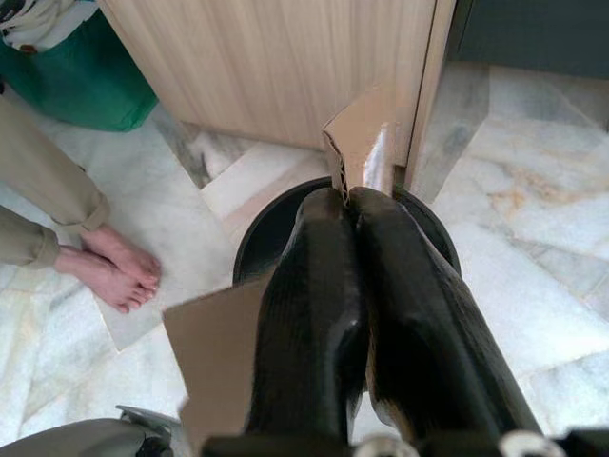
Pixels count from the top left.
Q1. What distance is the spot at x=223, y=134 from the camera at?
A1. 39.0 inches

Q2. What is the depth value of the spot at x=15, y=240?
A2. 28.0 inches

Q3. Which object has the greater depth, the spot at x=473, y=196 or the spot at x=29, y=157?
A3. the spot at x=473, y=196

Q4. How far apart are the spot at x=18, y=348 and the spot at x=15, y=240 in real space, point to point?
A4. 10.9 inches

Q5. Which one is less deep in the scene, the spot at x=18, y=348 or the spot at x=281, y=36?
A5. the spot at x=281, y=36

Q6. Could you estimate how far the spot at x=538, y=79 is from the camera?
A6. 36.0 inches

